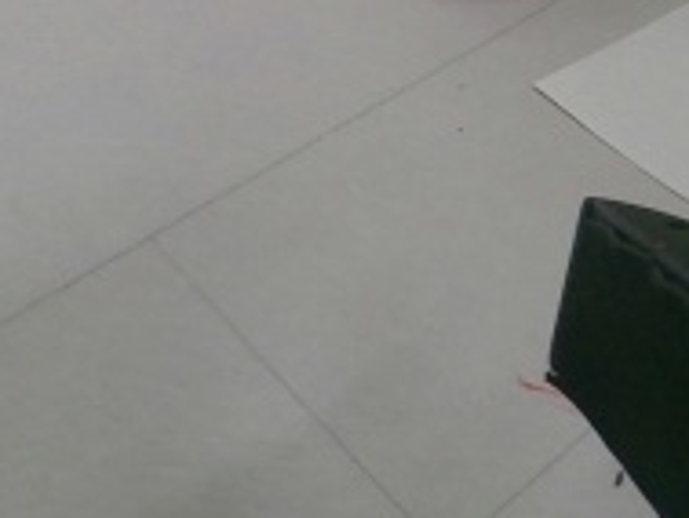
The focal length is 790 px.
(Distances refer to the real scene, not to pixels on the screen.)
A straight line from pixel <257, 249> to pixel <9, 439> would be 6.8cm long.
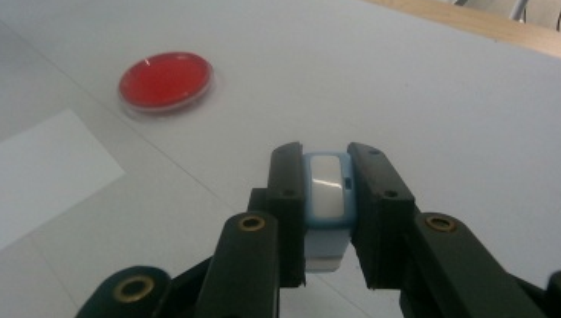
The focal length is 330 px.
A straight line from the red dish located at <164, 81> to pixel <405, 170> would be 20.7cm long.
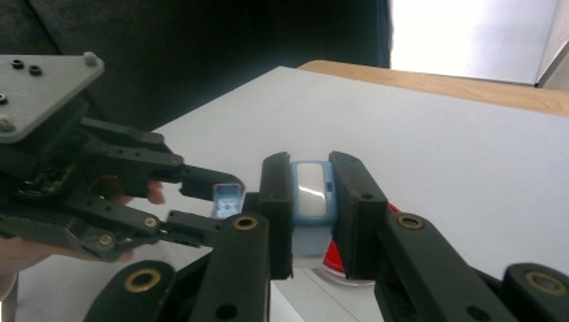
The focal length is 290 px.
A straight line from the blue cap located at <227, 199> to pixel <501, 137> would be 28.0cm long.
